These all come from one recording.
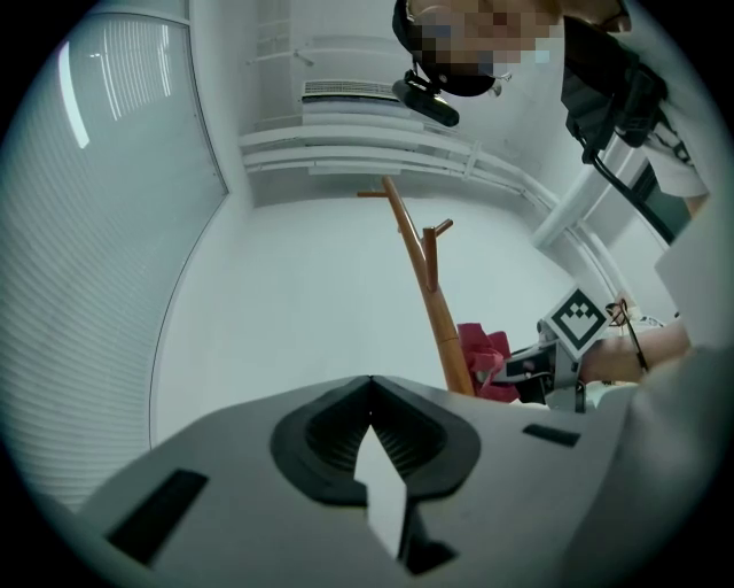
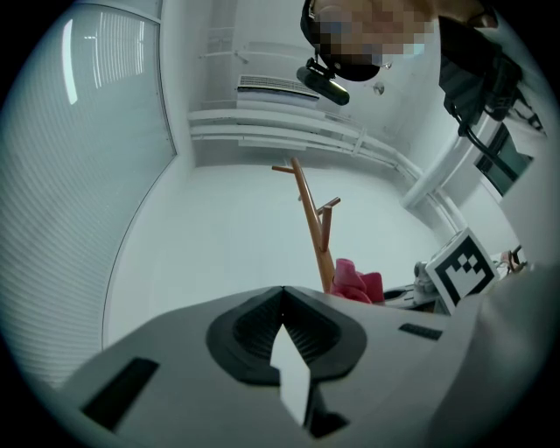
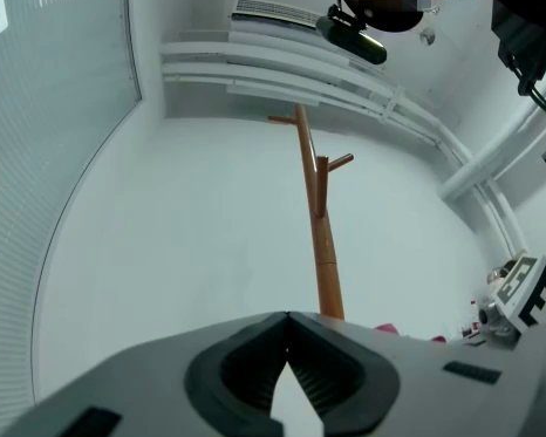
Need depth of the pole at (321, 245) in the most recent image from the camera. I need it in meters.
~0.234m
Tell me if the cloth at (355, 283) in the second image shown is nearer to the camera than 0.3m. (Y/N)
Y
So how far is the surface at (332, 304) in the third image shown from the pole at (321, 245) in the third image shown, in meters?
~0.079m
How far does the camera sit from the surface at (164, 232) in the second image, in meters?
~0.720m
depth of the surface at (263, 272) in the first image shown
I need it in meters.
~0.842m
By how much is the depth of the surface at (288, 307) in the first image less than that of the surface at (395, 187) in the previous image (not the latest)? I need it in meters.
0.777m
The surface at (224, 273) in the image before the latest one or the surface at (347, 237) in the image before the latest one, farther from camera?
the surface at (347, 237) in the image before the latest one
